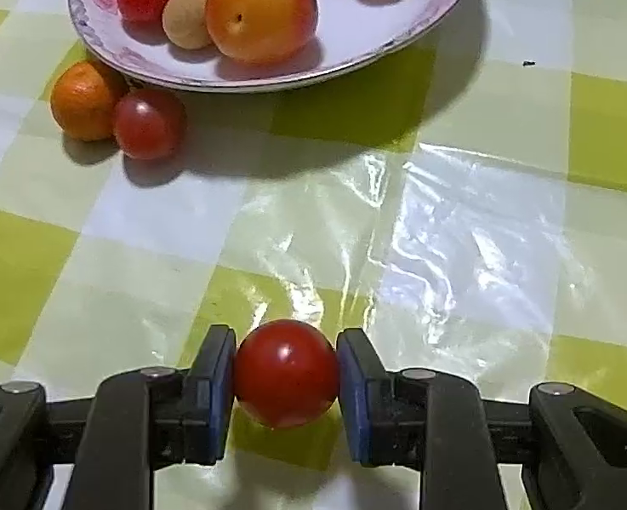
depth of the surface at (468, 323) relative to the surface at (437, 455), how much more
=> ~0.117 m
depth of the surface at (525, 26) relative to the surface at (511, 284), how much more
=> ~0.053 m
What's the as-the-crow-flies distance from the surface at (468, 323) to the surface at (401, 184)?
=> ~0.057 m
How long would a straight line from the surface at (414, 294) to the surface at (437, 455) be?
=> ~0.126 m
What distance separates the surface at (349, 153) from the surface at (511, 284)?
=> ~0.076 m
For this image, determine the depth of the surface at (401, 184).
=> ~0.222 m
